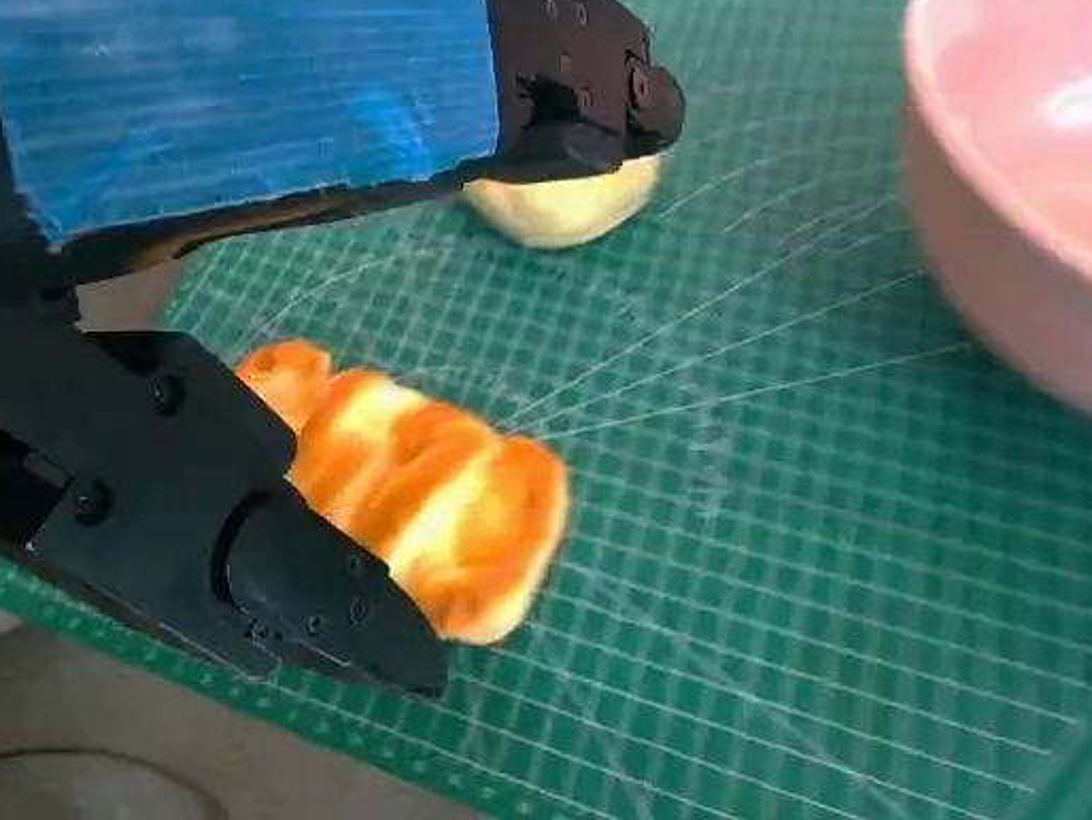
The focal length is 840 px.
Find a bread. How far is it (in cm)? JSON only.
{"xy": [568, 213], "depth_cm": 29.2}
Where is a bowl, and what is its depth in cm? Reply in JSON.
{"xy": [1044, 18], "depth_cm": 27.3}
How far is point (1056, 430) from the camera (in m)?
0.254
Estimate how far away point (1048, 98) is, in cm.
28.8
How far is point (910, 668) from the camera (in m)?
0.221
